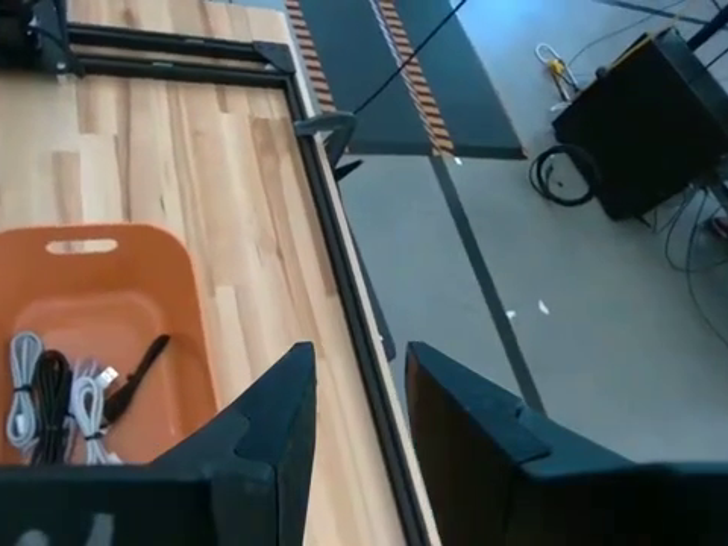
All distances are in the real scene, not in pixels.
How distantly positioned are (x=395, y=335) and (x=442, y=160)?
3.055 ft

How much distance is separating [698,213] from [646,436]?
5.111 feet

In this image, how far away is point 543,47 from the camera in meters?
3.14

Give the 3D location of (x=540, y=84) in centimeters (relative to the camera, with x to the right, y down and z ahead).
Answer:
(100.1, -107.9, 292.3)

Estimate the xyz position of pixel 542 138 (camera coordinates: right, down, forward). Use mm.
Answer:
(919, -699, 2666)

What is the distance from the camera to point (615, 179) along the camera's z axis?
8.243ft

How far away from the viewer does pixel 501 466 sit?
65 millimetres

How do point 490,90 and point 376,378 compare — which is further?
point 490,90

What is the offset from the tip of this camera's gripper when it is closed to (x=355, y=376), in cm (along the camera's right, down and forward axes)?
(-1.2, 10.7, 49.1)

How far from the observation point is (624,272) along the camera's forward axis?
7.951ft

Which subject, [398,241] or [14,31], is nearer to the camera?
[14,31]

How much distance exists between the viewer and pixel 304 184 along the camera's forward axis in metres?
0.71

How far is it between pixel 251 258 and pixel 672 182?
231.9cm

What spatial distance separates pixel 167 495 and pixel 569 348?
7.222 feet

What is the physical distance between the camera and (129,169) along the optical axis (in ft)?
1.96

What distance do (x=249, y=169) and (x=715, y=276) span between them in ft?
9.29

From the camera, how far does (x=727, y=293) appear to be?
8.823ft

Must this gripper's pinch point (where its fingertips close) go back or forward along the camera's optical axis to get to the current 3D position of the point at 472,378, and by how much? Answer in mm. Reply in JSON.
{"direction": "back", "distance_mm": 21}

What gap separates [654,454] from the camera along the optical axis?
6.519ft

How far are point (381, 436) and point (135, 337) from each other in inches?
11.74

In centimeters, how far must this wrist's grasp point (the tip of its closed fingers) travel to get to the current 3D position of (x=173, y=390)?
44.3

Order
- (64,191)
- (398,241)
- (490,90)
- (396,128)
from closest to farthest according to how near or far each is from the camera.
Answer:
(64,191) < (398,241) < (396,128) < (490,90)

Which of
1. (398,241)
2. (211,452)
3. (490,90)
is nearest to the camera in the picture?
(211,452)

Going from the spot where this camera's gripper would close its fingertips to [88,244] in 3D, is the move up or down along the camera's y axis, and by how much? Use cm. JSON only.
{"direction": "up", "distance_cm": 5.0}

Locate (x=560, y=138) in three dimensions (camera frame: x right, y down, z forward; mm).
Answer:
(1007, -694, 2655)

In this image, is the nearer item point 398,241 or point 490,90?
point 398,241

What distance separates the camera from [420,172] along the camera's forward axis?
2161 mm
